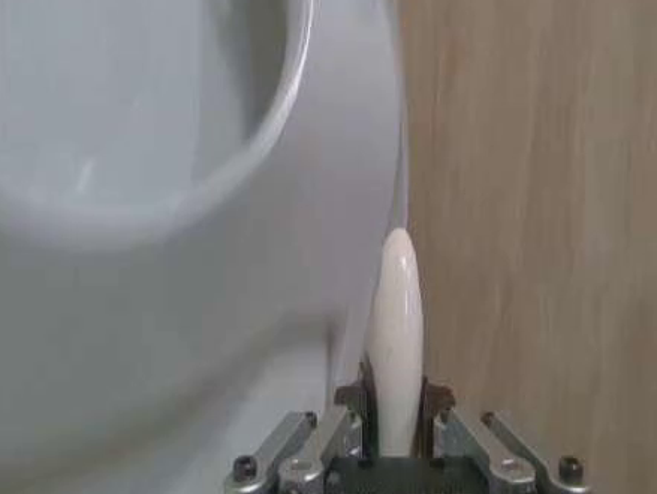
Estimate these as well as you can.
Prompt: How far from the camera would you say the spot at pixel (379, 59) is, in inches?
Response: 11.3 inches

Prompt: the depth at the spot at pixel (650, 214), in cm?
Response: 49.6 centimeters

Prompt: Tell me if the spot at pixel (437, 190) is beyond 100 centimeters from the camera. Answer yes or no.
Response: No

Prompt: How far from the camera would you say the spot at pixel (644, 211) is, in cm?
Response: 49.9 centimeters

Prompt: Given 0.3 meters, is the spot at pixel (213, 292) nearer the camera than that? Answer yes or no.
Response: Yes

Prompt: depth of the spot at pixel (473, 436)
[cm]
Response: 13.5 centimeters

